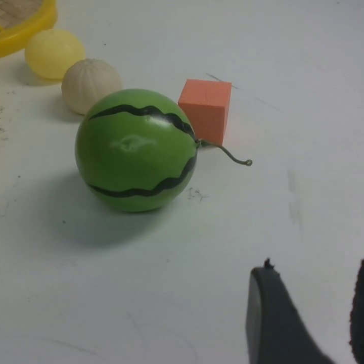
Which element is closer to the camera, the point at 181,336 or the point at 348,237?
the point at 181,336

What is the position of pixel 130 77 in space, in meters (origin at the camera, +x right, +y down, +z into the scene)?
(-0.047, -0.095, 0.417)

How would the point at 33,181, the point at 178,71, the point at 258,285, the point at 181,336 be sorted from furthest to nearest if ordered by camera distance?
the point at 178,71 → the point at 33,181 → the point at 181,336 → the point at 258,285

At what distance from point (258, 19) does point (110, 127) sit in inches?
12.20

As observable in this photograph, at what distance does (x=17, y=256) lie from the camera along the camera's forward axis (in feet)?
0.883

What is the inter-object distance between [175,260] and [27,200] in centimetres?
11.3

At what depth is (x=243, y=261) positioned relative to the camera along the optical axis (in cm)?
26.7

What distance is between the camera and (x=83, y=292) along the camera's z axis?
251 mm

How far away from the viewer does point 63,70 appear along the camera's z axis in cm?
40.2

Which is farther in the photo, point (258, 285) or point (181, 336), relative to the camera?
point (181, 336)

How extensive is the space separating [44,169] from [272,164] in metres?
0.163

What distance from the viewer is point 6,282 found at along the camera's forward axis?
0.255 metres

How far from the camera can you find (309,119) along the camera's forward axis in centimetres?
36.6

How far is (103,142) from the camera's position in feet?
0.819

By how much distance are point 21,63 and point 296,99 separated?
0.857 ft

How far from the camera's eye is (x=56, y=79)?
0.417 metres

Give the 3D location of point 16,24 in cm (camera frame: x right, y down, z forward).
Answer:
(-17.1, -16.3, 46.4)

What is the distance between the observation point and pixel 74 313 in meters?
0.241

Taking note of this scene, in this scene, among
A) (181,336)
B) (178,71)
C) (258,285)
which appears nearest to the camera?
(258,285)

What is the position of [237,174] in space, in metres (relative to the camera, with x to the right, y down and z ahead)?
(0.038, -0.005, 0.320)

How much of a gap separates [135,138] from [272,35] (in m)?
0.278

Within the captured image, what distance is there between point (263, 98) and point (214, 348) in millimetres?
227

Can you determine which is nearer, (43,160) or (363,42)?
(43,160)
